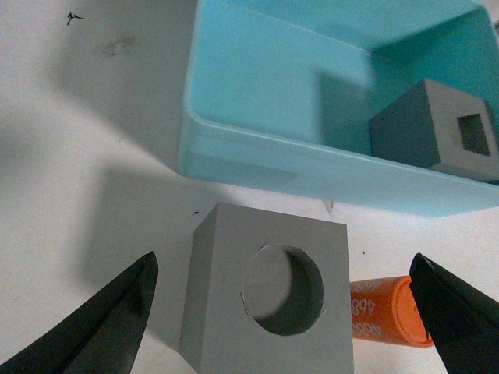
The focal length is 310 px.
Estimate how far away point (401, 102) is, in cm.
31.1
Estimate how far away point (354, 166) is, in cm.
20.8
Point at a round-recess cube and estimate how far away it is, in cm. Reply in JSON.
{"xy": [270, 301], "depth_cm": 18.1}
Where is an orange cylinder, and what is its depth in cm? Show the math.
Position in the image: (387, 312)
Endpoints: (388, 277), (393, 344)
Size in pixels = √((393 − 388)² + (344 − 277)²) = 67 px
Actual size ≈ 4.3 cm
Depth = focal length × actual size / size in pixels = 310 × 4.3 / 67 = 19.9 cm
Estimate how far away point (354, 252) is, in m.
0.297
